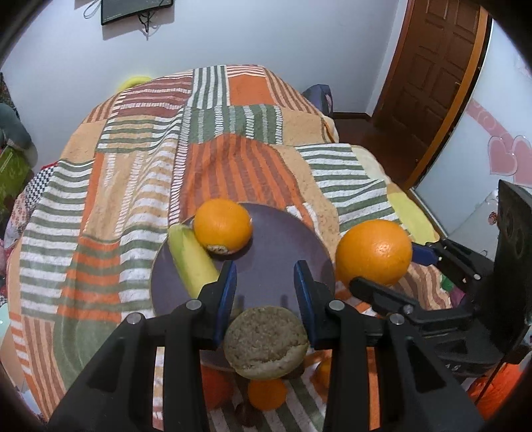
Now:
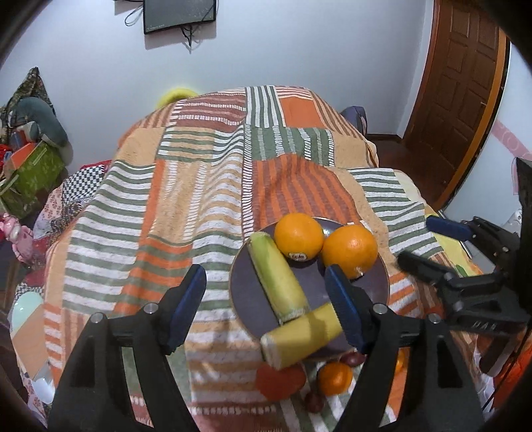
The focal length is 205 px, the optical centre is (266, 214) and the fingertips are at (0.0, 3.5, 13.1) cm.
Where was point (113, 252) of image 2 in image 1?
[56, 255]
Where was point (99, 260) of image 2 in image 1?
[45, 264]
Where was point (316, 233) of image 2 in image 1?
[239, 221]
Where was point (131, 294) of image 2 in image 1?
[68, 296]
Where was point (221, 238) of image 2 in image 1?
[145, 232]
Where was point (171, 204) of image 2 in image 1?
[104, 200]
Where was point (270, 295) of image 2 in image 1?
[190, 293]
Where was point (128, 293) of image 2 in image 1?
[66, 296]
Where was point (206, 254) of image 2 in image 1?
[130, 251]
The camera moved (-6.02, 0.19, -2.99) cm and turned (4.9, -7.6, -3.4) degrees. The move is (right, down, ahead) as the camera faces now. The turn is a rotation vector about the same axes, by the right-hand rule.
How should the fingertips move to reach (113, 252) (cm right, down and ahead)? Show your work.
In image 1: (56, 255)
Lens distortion: too large to triangulate
Depth by eye ≈ 23.4 cm
Right of the camera ≈ -22.4 cm
Down from the camera ≈ 5.6 cm
From the fingertips = (right, down, depth) - fingertips = (-22.4, 5.6, 23.4) - (0.0, 3.5, 13.1) = (-22.4, 2.1, 10.3) cm
Would closing now pinch that exact spot? no
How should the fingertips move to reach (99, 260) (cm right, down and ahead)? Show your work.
In image 1: (45, 264)
Lens distortion: too large to triangulate
Depth by eye ≈ 21.6 cm
Right of the camera ≈ -24.1 cm
Down from the camera ≈ 6.7 cm
From the fingertips = (right, down, depth) - fingertips = (-24.1, 6.7, 21.6) - (0.0, 3.5, 13.1) = (-24.1, 3.2, 8.5) cm
Would closing now pinch that exact spot? no
